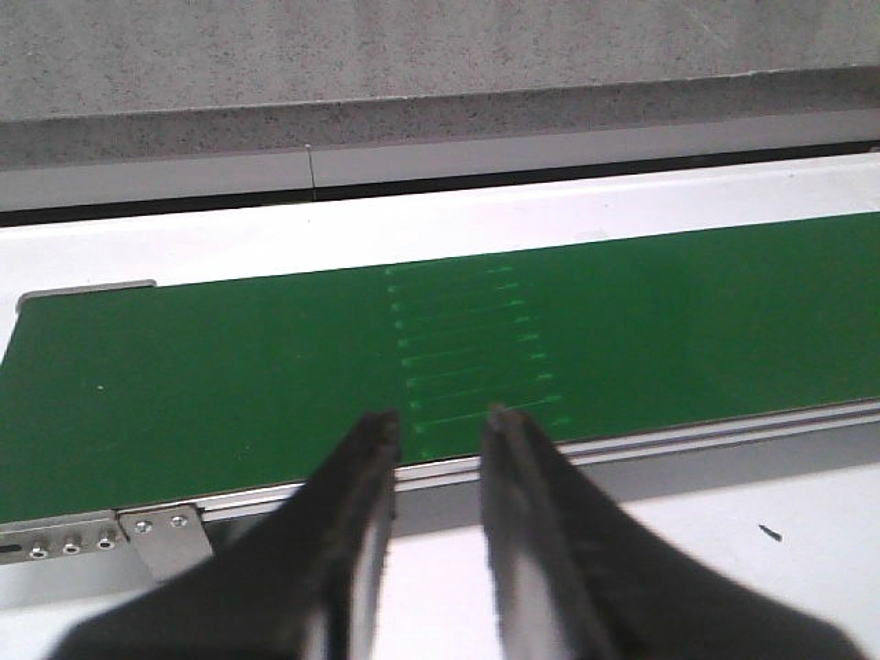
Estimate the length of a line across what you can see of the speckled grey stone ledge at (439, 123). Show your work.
Actual size: about 3.8 cm
Edge pixels: (438, 97), (441, 141)
Apparent size = sqrt((441 - 438)^2 + (141 - 97)^2) = 44 px
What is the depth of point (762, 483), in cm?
40.4
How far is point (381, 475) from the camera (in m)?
0.095
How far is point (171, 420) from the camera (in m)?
0.345
